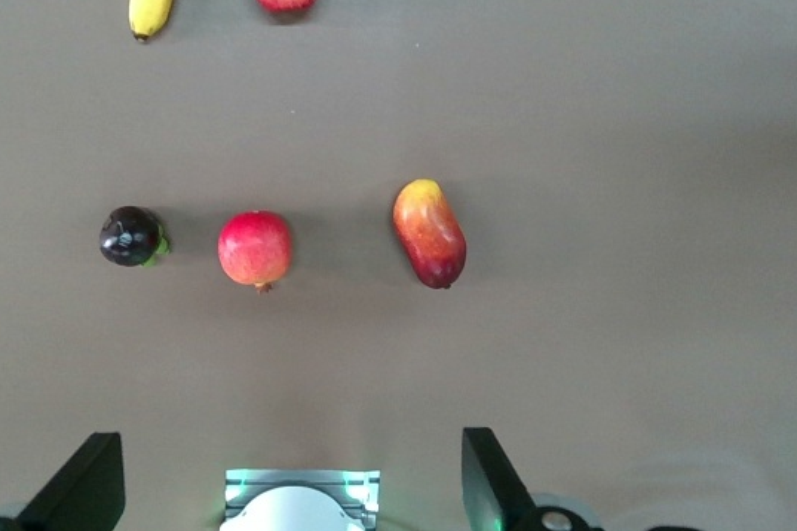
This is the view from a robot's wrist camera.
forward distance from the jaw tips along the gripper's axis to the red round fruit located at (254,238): 0.415m
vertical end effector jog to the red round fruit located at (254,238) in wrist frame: 0.014m up
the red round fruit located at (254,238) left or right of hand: Left
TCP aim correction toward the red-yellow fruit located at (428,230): 0.108m right, 0.019m up
